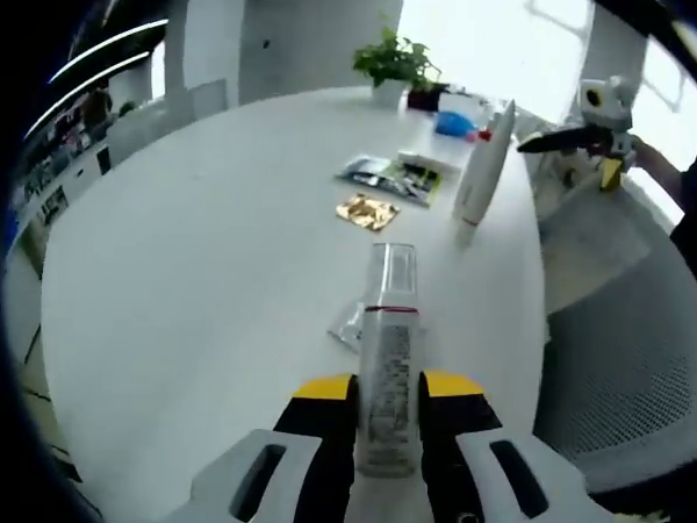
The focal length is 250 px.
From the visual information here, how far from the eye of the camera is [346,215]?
0.986 ft

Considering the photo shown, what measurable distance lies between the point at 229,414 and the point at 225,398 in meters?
0.01

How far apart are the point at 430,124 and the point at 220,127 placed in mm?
697

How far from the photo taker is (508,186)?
1.402 feet

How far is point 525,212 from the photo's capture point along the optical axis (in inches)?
14.16

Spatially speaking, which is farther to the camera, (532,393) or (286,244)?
(286,244)

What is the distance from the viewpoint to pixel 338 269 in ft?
0.79

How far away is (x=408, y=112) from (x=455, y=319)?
941 mm

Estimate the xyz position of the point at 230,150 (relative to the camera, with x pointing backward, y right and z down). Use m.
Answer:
(-0.459, -0.265, -0.241)

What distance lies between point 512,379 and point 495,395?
2.5 centimetres

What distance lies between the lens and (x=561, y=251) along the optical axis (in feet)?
0.94

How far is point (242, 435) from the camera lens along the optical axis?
0.13m

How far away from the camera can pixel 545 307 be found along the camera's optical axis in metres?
0.22

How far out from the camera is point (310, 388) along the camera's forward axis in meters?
0.09

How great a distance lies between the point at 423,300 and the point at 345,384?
0.14 m

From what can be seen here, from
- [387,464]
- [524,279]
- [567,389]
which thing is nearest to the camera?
[387,464]

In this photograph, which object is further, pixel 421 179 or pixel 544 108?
pixel 544 108

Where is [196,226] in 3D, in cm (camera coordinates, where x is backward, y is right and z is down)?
(-27.9, -20.2, -4.7)

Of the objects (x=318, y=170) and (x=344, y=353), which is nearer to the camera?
(x=344, y=353)

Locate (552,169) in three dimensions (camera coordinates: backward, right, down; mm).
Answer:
(-1500, 1753, -848)

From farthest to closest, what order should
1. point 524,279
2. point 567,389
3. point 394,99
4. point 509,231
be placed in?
point 394,99
point 509,231
point 524,279
point 567,389

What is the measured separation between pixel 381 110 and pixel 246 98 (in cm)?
287.0

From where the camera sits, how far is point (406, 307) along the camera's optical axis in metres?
0.12
